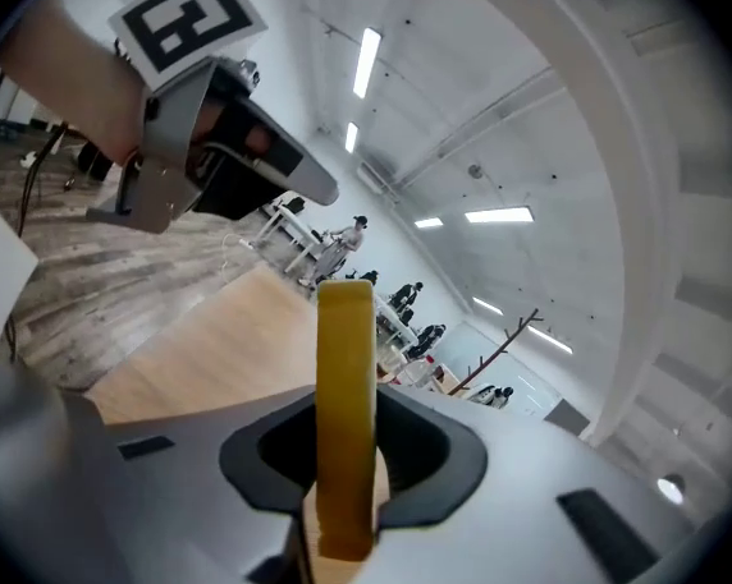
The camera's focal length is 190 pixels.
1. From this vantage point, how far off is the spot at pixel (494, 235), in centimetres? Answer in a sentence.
The spot at pixel (494, 235) is at a depth of 387.1 cm.
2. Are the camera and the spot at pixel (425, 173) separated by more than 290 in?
No.
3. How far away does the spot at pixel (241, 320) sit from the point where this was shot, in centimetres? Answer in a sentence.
The camera is separated from the spot at pixel (241, 320) by 39.2 cm.
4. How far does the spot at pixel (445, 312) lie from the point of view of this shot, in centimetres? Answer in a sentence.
The estimated depth of the spot at pixel (445, 312) from the camera is 681.4 cm.
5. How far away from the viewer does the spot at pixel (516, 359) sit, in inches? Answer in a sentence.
The distance from the camera to the spot at pixel (516, 359) is 176.5 in.
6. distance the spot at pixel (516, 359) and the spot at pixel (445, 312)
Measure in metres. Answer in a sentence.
The spot at pixel (516, 359) and the spot at pixel (445, 312) are 2.864 m apart.
